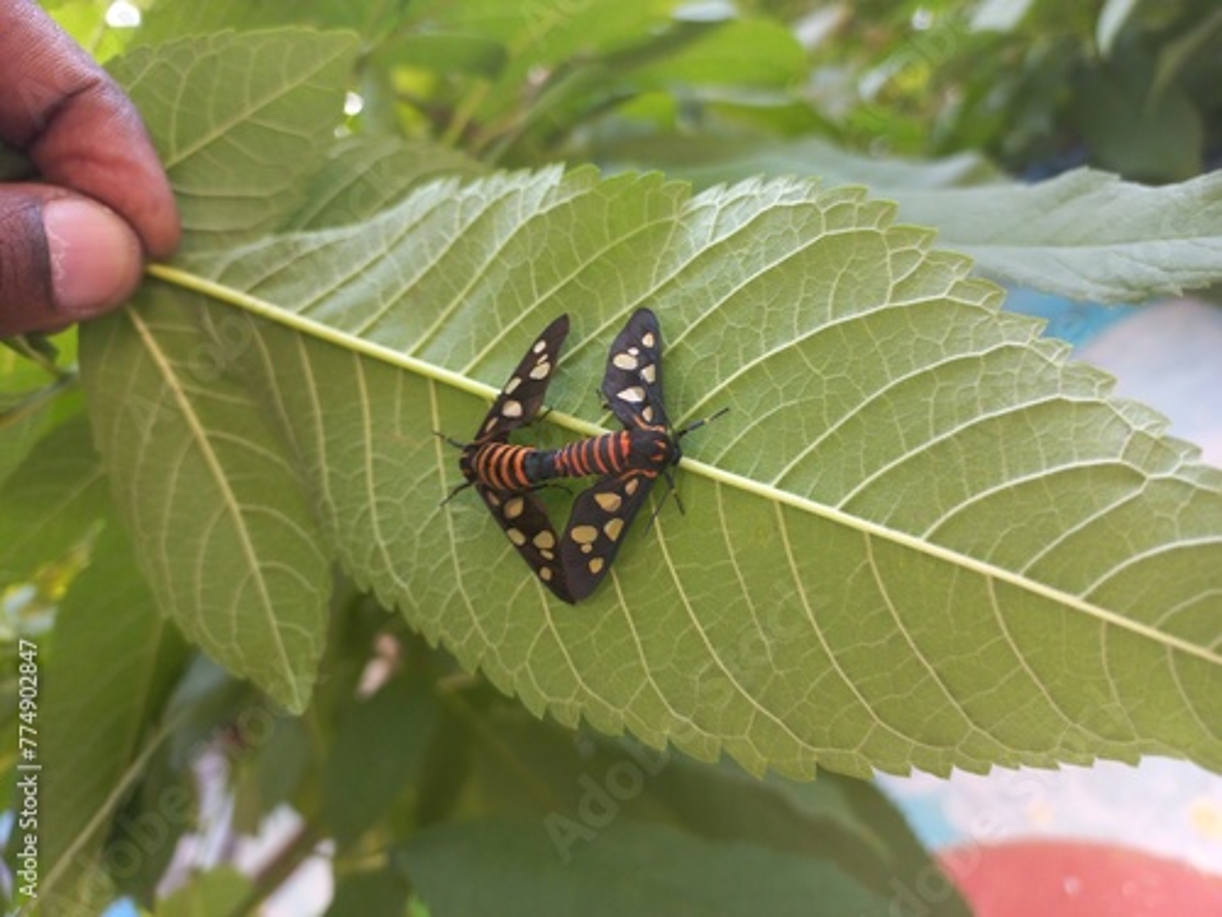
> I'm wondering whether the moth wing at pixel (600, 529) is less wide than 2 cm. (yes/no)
Yes
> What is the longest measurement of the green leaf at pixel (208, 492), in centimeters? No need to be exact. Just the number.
6
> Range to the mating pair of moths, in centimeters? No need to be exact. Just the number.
22
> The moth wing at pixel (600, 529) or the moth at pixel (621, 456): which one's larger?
moth
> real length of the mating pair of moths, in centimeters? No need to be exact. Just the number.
4
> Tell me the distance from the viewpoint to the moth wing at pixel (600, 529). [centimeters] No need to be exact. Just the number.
22
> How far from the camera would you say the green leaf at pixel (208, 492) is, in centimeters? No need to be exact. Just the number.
24
